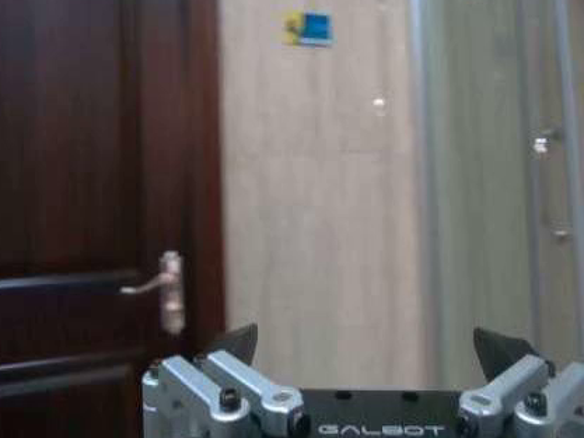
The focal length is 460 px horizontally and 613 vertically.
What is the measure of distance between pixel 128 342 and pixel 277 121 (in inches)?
20.59

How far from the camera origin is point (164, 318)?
112.6 cm

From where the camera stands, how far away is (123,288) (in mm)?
1117

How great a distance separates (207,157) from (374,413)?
973 mm

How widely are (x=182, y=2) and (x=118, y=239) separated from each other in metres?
0.458

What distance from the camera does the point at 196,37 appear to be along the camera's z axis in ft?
3.580

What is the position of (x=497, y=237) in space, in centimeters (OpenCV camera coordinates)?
(45.8, 3.1, 97.2)

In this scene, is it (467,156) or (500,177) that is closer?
(500,177)

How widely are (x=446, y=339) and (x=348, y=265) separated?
28.2 centimetres

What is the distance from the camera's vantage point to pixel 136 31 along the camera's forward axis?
113.6 cm

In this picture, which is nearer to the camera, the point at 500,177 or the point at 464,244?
the point at 500,177

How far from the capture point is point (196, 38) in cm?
109.1

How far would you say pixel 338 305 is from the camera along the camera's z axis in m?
1.115

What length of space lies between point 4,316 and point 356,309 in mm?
784

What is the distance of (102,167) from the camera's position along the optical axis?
111.7 cm

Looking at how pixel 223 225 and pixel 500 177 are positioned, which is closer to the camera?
pixel 500 177

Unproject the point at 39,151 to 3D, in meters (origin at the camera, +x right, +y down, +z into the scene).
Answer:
(-0.568, -0.117, 1.096)

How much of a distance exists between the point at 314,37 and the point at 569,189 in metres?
0.662

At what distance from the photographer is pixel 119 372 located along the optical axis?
1110mm

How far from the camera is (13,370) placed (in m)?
1.076

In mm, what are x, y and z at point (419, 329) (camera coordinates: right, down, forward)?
(325, 211, 1143)
